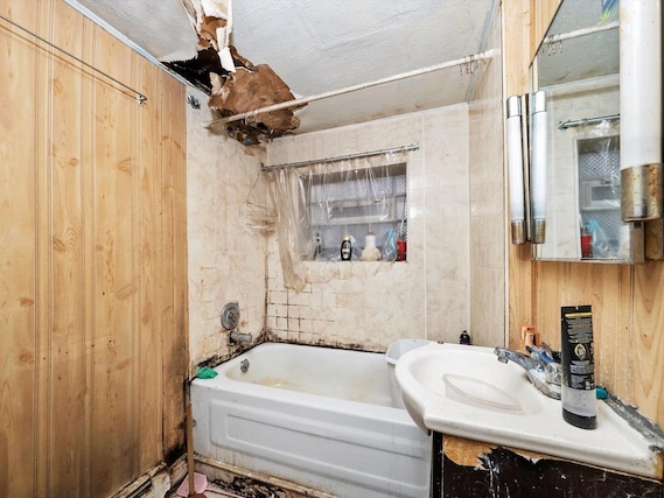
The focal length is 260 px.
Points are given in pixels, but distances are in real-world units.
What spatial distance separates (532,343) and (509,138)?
2.36ft

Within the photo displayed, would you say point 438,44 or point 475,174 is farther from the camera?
point 475,174

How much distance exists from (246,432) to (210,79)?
1952 mm

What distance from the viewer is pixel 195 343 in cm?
164

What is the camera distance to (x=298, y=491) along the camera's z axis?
128cm

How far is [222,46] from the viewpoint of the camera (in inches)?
41.0

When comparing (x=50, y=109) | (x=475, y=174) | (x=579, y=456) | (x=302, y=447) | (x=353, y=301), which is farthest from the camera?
(x=353, y=301)

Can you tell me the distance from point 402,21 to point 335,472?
208 centimetres

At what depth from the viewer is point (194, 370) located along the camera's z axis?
1.62 m

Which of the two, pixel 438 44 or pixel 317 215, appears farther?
pixel 317 215

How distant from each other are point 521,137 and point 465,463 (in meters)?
0.97

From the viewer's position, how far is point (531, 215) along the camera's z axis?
86 centimetres

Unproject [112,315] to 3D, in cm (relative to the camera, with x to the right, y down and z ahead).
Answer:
(-98, 30, 123)

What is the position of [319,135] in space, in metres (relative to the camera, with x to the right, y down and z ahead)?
(-0.10, -0.95, 2.22)

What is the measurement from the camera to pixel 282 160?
2.33 metres

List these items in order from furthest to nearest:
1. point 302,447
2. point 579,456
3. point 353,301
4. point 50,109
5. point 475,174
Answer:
point 353,301 > point 475,174 > point 302,447 > point 50,109 > point 579,456

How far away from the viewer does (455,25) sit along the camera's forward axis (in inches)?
46.6

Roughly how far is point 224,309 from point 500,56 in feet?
6.63

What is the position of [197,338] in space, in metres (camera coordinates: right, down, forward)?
(-0.82, 0.55, 1.66)

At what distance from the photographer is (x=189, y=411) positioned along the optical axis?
4.87 ft

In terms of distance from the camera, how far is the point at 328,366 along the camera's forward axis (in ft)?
6.74

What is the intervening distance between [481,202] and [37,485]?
2.25 m

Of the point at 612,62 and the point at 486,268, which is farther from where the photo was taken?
the point at 486,268
